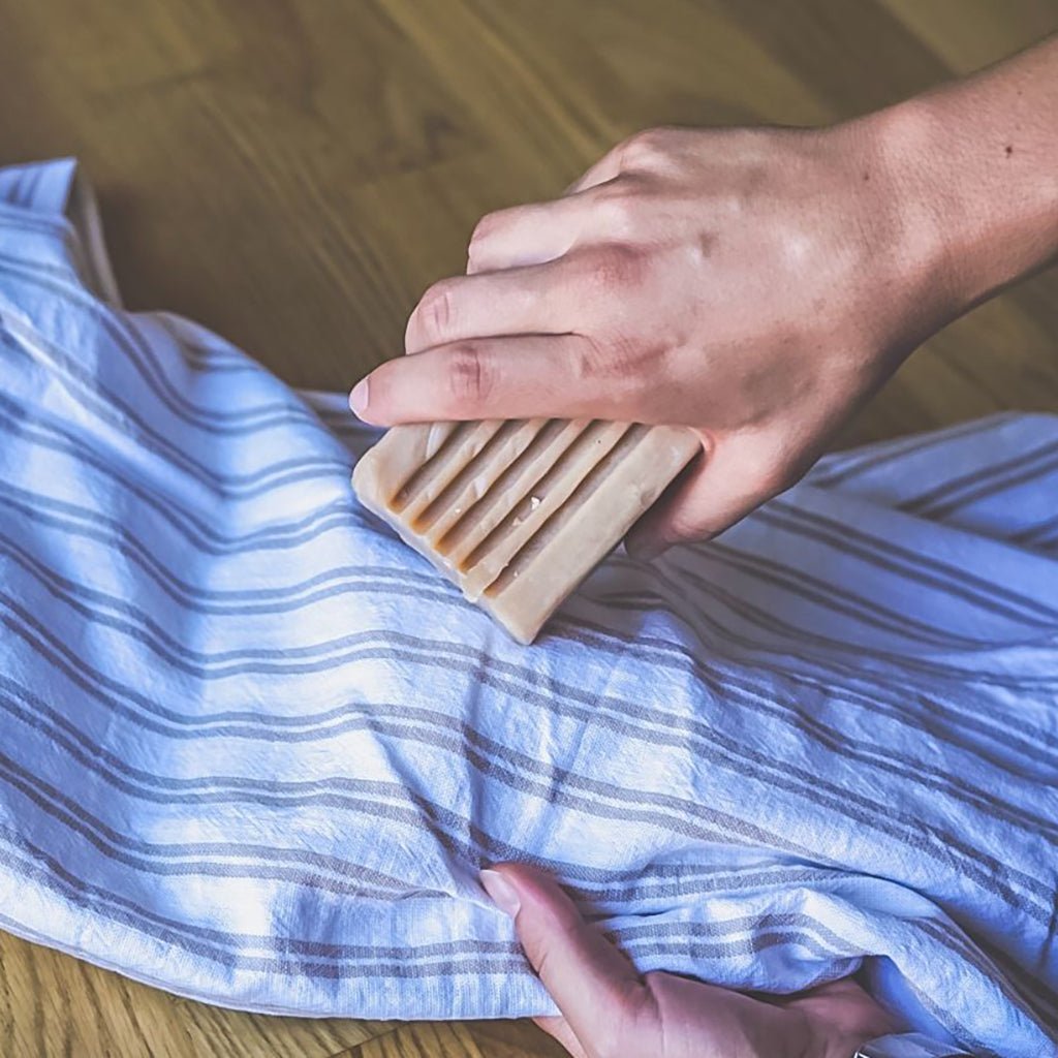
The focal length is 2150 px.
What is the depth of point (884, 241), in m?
0.505
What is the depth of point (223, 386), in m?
0.636
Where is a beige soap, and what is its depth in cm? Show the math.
Pixel: (518, 501)
Opposite edges: (365, 504), (686, 464)
Size in the image = sqrt((686 - 365)**2 + (504 - 464)**2) = 323 px
Actual size ~ 7.7 cm
Distance from the camera = focal length * actual size / size in the image = 2150 * 7.7 / 323 = 51.3 cm
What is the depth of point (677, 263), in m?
0.506
